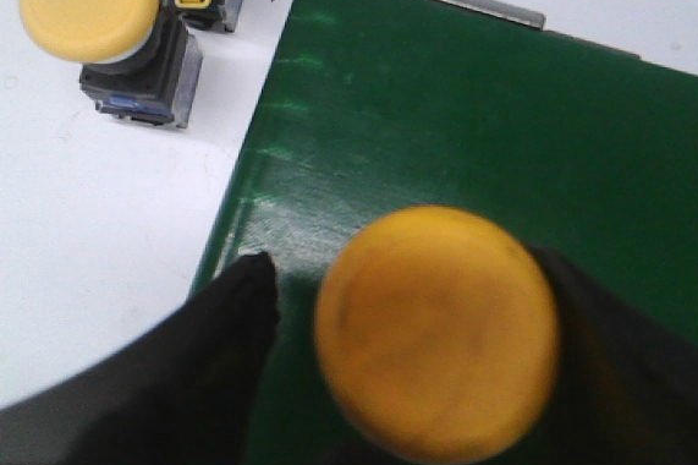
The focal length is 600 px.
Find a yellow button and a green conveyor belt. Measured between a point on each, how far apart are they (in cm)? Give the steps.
Yellow button: pixel (437, 332), depth: about 9.5 cm
Green conveyor belt: pixel (514, 130), depth: about 18.3 cm
Offset across the image: about 4.6 cm
Depth offset = 18.3 - 9.5 = 8.8 cm
Total distance = sqrt(offset across the image^2 + depth offset^2) = sqrt(4.6^2 + 8.8^2) = 9.9 cm
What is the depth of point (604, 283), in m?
0.174
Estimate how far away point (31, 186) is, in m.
0.232
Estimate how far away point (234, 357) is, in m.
0.097
